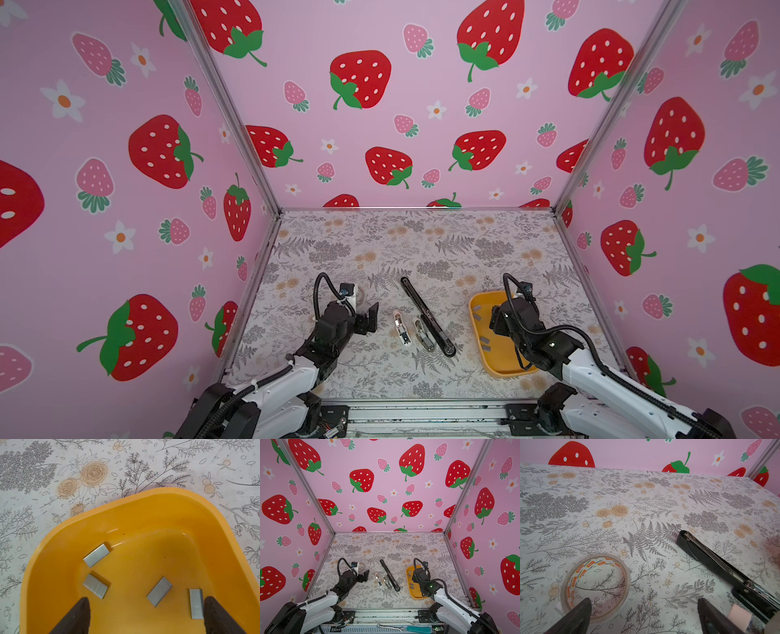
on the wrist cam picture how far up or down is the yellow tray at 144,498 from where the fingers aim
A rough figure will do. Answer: 32mm up
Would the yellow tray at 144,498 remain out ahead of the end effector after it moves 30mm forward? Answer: yes
